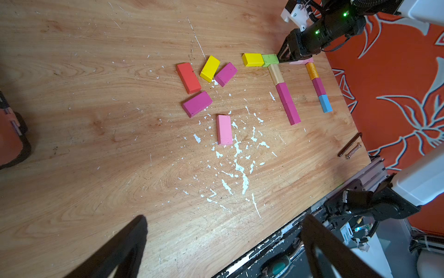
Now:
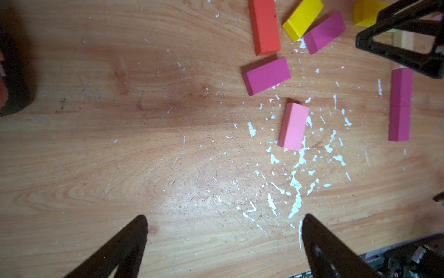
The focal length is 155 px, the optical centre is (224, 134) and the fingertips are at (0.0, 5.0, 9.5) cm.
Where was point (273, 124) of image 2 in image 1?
[211, 132]
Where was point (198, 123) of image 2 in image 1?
[158, 142]
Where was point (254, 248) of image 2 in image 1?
[223, 225]
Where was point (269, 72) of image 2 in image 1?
[198, 101]
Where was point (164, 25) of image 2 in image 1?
[124, 88]
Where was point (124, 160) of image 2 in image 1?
[106, 180]
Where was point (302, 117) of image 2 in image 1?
[228, 122]
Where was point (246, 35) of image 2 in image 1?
[179, 84]
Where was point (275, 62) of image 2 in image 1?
[200, 94]
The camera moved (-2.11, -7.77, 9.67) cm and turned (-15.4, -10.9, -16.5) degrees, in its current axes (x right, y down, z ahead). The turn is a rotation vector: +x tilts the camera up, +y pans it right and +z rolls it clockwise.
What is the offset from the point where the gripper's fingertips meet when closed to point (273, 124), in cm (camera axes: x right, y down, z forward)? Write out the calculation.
Same point in image 1: (211, 132)
Lens distortion: small
With the camera's turn undone = (211, 132) rotated by (15.4, 10.9, 16.5) degrees = (248, 90)
Disparity in y = 90 - 124 = -34 px
Pixels from centre = 90 - 134 = -44 px
Depth = (focal length * move down - pixels from centre * move ahead) / disparity = (155 * (-7.77) - (-44) * 9.67) / (-34) = (-1204.35 - (-425.48)) / (-34) = -778.87 / (-34) = 22.9 cm
Right of the camera: about 7.2 cm
Down from the camera: about -1.3 cm
From the fingertips = (right, down, depth) - fingertips = (7.2, -1.3, 22.9) - (0.0, 5.0, 9.5) = (7.2, -6.3, 13.4) cm
Between the fingers? no
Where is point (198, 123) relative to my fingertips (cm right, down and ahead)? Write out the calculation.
Same point in image 1: (158, 142)
Lens distortion: small
With the camera's turn undone = (158, 142) rotated by (15.4, 10.9, 16.5) degrees = (195, 86)
Disparity in y = 86 - 123 = -37 px
Pixels from centre = 86 - 134 = -48 px
Depth = (focal length * move down - pixels from centre * move ahead) / disparity = (155 * (-7.77) - (-48) * 9.67) / (-37) = (-1204.35 - (-464.16)) / (-37) = -740.19 / (-37) = 20.0 cm
Right of the camera = (x - centre x) * depth / focal length = (198 - 224) * 20.0 / 155 = -3.4 cm
Down from the camera = (y - centre y) * depth / focal length = (123 - 134) * 20.0 / 155 = -1.4 cm
From the fingertips = (right, down, depth) - fingertips = (-3.4, -1.4, 20.0) - (0.0, 5.0, 9.5) = (-3.4, -6.4, 10.5) cm
Between the fingers? no
